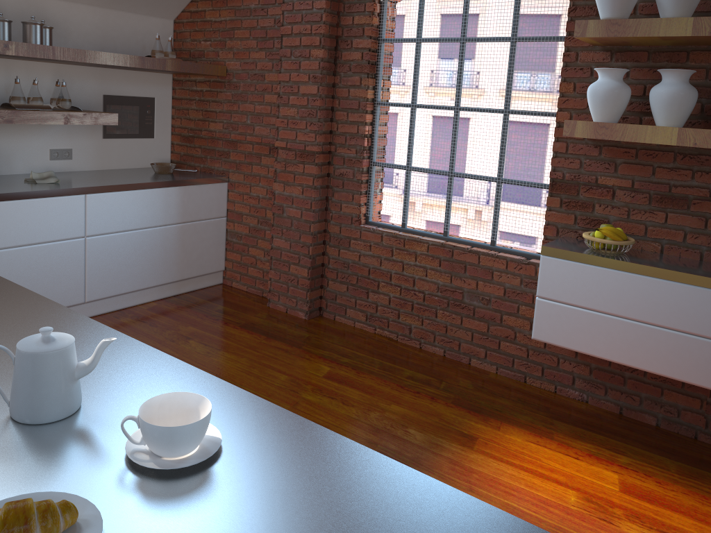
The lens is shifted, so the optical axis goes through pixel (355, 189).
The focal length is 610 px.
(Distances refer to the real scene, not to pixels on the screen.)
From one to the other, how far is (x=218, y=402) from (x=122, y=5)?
13.5 feet

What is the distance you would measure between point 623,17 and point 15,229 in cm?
339

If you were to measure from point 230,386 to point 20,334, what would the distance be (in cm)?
57

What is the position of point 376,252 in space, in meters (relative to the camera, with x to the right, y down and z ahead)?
(0.14, 0.41, 3.97)

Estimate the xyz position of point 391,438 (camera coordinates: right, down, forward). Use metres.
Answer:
(0.16, 1.13, 2.76)

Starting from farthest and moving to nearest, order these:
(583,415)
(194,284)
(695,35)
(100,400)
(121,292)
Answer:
(194,284) > (121,292) > (583,415) > (695,35) > (100,400)

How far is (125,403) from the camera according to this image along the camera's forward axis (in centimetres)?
115

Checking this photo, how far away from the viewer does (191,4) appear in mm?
4877

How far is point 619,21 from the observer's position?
2684 millimetres

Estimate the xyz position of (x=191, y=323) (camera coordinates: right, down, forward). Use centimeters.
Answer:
(-108, 87, 400)

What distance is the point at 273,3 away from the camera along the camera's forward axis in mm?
4343

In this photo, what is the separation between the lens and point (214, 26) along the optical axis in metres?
4.73

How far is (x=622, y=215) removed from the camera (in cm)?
306

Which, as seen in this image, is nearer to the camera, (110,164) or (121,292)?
(121,292)

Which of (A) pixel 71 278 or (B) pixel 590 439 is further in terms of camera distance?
(A) pixel 71 278

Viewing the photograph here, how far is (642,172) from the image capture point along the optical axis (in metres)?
2.99

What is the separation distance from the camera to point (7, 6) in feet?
13.0

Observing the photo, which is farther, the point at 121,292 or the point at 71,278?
the point at 121,292

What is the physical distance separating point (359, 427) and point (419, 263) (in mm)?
1219

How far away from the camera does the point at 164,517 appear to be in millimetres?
850

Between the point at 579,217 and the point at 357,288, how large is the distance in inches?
61.4

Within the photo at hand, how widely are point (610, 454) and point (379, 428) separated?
3.43 ft

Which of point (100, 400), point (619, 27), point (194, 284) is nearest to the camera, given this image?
point (100, 400)
